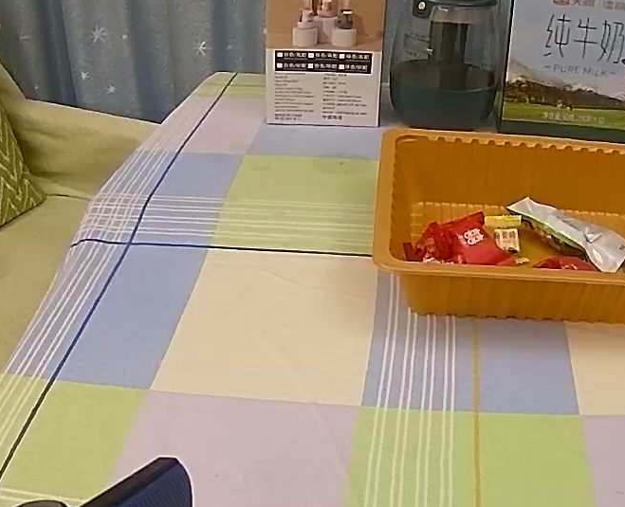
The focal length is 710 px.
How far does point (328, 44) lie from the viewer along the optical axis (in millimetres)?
778

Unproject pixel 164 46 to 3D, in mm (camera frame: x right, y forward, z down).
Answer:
(-299, 1340, -405)

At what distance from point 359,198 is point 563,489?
364mm

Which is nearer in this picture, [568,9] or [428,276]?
[428,276]

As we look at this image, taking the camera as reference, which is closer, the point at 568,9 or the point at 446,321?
the point at 446,321

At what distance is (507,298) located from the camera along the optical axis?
0.51m

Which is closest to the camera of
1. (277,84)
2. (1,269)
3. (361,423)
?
(361,423)

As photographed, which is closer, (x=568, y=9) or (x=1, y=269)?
(x=568, y=9)

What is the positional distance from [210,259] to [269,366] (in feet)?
0.47

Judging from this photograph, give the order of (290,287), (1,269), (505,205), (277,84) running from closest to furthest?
(290,287) → (505,205) → (277,84) → (1,269)

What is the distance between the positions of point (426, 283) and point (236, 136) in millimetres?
378

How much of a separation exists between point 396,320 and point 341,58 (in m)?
0.37

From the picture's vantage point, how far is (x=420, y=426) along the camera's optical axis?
1.456 ft

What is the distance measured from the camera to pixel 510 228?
589 millimetres

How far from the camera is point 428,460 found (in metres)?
0.42

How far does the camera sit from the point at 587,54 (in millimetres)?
740

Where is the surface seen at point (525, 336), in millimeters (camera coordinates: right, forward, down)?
(159, 512, 62)

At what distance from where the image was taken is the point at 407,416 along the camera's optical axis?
0.45 m

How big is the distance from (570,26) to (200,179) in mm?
436

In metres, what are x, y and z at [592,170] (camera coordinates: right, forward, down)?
(0.260, 0.628, -0.081)

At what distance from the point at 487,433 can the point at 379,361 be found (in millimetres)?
97

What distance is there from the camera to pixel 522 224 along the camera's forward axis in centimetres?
60.1

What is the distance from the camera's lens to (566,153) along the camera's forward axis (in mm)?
626
